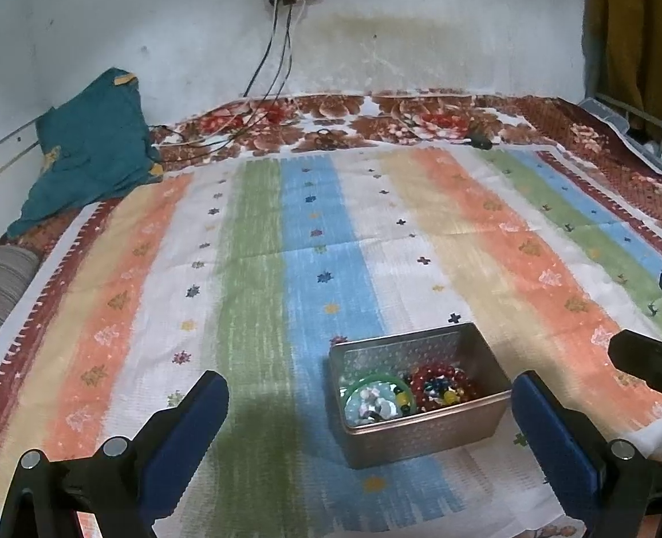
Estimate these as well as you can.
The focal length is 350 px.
Locate the striped cloth and estimate the distance from the camera (centimeters). [260, 273], 49.3 centimetres
Depth check: which is nearer the camera, the spot at [249, 228] or the spot at [301, 58]? The spot at [249, 228]
